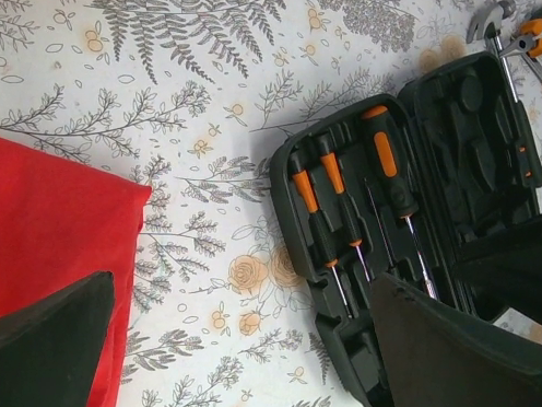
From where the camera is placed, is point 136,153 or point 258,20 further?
point 258,20

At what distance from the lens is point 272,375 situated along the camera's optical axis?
330 mm

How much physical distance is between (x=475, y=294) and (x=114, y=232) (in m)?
0.349

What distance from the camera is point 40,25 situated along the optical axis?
0.827 feet

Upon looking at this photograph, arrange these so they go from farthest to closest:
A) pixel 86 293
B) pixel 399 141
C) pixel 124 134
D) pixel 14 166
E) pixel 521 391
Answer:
pixel 399 141 → pixel 124 134 → pixel 14 166 → pixel 86 293 → pixel 521 391

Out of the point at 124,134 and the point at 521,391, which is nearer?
the point at 521,391

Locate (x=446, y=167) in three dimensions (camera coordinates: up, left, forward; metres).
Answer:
(0.032, -0.160, 0.397)

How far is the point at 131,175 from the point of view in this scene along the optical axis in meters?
0.277

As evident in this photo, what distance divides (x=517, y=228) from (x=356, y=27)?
0.708 feet

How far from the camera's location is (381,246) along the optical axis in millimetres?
360

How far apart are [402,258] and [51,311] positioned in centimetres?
32.3

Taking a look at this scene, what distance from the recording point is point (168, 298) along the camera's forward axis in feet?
0.944

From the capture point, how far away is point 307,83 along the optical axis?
0.354 meters

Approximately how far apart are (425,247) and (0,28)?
35.8 cm

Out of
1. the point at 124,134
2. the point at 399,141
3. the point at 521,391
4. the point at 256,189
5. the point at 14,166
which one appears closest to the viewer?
the point at 521,391

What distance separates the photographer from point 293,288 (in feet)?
1.123

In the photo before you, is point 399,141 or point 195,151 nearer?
point 195,151

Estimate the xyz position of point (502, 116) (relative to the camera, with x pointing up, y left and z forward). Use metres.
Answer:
(0.083, -0.222, 0.421)

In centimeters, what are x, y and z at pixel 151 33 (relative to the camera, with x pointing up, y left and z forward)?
(11.4, 8.1, 28.7)

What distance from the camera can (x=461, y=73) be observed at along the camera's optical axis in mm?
411

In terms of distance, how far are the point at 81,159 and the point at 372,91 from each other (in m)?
0.257

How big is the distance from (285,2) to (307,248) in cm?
19.6

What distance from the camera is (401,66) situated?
0.412 meters
